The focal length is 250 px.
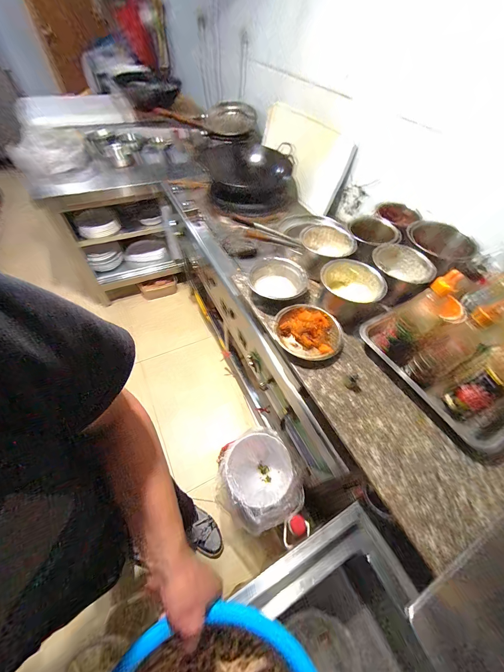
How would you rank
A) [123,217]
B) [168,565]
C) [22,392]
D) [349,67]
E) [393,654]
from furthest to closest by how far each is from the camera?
[123,217] → [349,67] → [393,654] → [168,565] → [22,392]

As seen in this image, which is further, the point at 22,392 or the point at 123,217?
the point at 123,217

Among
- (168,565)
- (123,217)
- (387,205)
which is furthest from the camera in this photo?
(123,217)

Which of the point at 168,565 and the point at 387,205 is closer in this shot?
the point at 168,565

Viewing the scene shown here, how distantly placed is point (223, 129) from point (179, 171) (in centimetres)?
45.3

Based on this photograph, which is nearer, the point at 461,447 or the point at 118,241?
the point at 461,447

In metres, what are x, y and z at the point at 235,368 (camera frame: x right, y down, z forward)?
(-0.117, 0.225, 1.724)

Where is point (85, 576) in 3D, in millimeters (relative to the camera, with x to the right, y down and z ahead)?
(-223, 322, 334)

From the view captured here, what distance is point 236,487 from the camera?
942 millimetres

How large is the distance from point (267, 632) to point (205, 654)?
0.10 metres

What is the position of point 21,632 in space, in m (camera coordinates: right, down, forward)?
(-0.271, 0.349, 0.294)

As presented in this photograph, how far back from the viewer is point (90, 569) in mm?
339

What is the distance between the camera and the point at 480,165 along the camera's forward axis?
115.0cm

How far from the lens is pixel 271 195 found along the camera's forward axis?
1.31m

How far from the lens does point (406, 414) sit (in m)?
0.55

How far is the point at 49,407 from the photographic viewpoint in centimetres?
28.6

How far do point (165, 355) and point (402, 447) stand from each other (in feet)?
5.50

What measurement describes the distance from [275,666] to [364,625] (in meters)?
0.45

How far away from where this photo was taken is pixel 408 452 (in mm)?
505

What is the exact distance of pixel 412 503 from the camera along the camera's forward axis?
0.45 metres

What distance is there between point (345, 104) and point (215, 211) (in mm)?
912

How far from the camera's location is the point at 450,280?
0.46m

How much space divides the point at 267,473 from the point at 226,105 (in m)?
2.18
